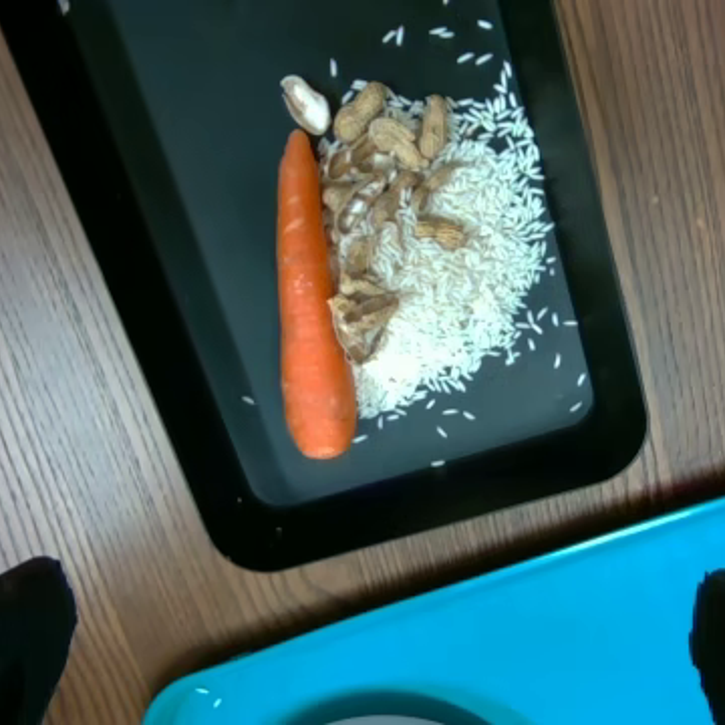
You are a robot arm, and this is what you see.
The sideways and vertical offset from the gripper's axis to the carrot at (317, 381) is 2.8 cm to the left and 5.2 cm down.
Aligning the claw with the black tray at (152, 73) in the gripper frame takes 9.6 cm to the left and 6.2 cm up.
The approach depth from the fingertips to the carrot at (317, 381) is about 16.7 cm.
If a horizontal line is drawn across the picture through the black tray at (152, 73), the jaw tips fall below it.
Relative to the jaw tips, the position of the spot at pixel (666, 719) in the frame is lower.
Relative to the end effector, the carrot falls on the left.
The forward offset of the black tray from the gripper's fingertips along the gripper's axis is 22.1 cm.
